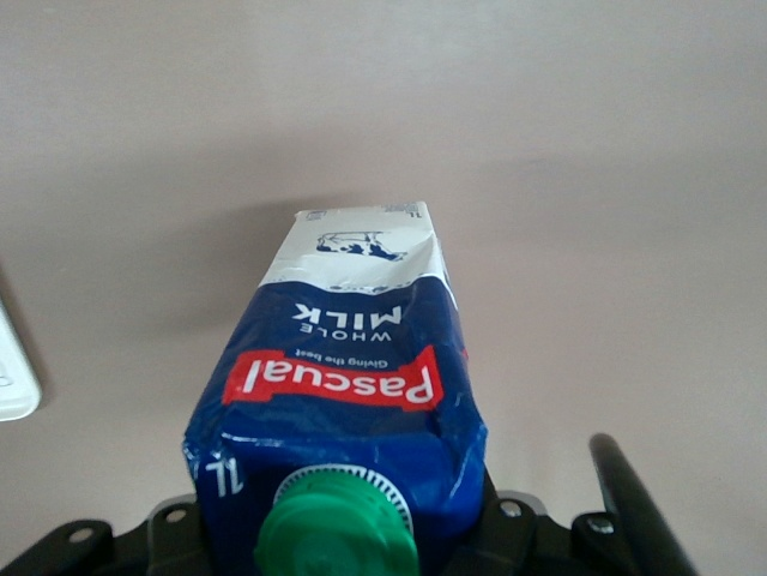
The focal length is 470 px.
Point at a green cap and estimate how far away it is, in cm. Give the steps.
Location: (331, 525)
Opposite edges: (264, 523), (404, 523)
Size in pixels = 404 − 264 = 140 px
Actual size ≈ 2.9 cm
Distance = focal length × actual size / size in pixels = 470 × 2.9 / 140 = 9.7 cm
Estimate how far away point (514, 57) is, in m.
0.41
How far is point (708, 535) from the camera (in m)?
0.71
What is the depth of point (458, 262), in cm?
48.4
